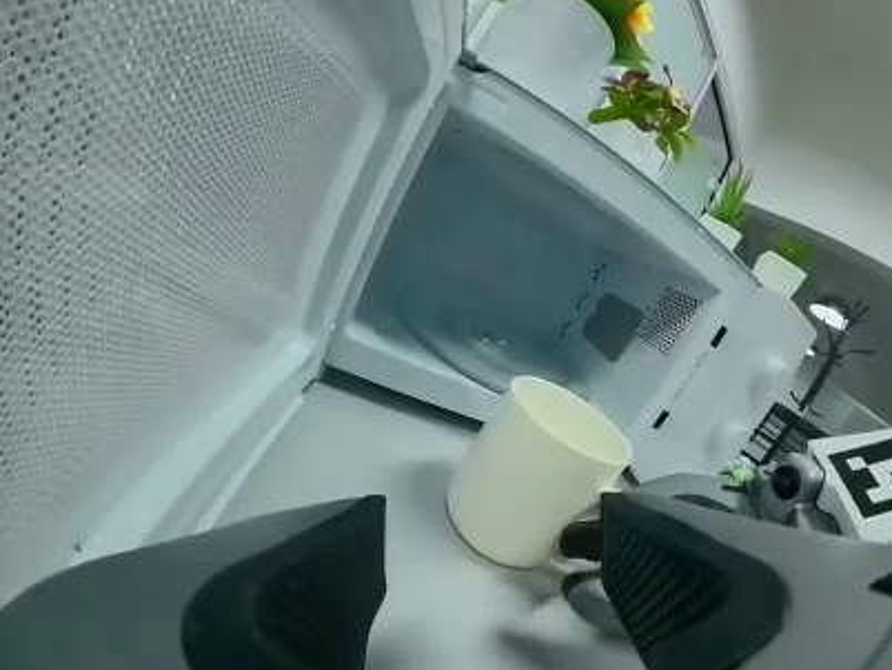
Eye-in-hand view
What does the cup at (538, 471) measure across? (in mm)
68 mm
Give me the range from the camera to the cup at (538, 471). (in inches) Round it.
6 in
